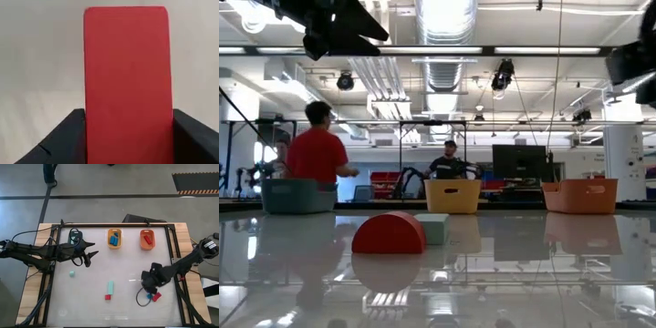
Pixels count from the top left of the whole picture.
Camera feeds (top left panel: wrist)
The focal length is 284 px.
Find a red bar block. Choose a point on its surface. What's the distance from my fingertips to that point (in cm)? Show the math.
Where the fingertips would meet: at (134, 125), depth ~ 10.9 cm
Red bar block: at (126, 88), depth ~ 9.2 cm
Forward = object depth - fingertip depth = 9.2 - 10.9 = -1.7 cm
Right of the fingertips ~ -0.4 cm
Down from the fingertips ~ -1.5 cm
Distance = sqrt(forward**2 + right**2 + down**2) = sqrt((-1.7)**2 + (-0.4)**2 + (-1.5)**2) = 2.3 cm
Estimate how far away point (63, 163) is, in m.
0.066
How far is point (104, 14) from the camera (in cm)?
9.2
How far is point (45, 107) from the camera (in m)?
0.159
